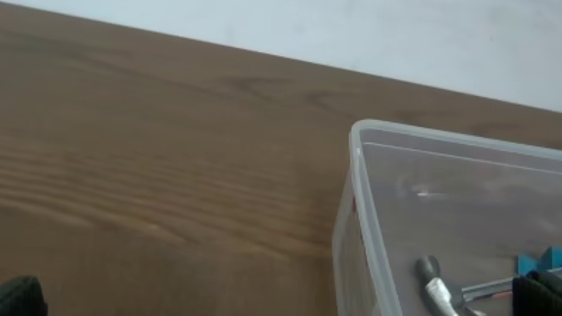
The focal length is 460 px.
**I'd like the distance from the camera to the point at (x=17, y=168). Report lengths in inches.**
13.8 inches

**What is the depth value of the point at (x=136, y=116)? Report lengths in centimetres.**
43.6 centimetres

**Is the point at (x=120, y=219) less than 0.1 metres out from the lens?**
no

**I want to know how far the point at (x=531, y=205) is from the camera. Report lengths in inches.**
13.6 inches

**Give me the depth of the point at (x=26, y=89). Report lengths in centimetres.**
44.0 centimetres

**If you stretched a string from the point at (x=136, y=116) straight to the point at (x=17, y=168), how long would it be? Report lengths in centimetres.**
11.5 centimetres

